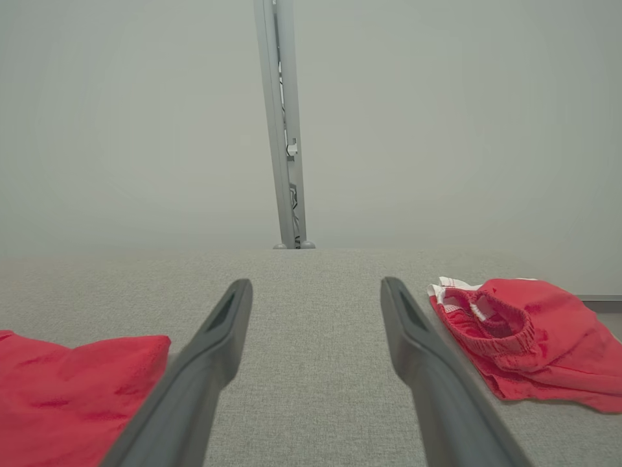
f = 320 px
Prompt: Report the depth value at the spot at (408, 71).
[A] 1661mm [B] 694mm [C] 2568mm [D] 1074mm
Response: [B] 694mm

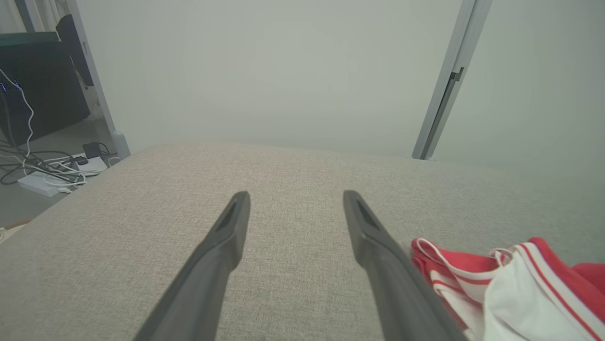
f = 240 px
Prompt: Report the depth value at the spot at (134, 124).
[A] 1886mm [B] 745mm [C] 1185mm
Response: [B] 745mm

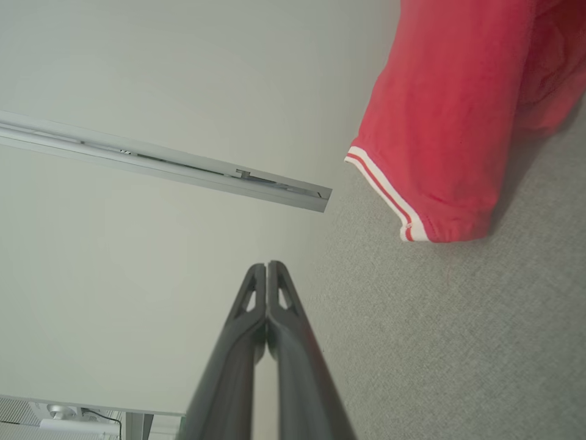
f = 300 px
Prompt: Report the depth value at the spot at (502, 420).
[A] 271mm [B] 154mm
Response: [B] 154mm

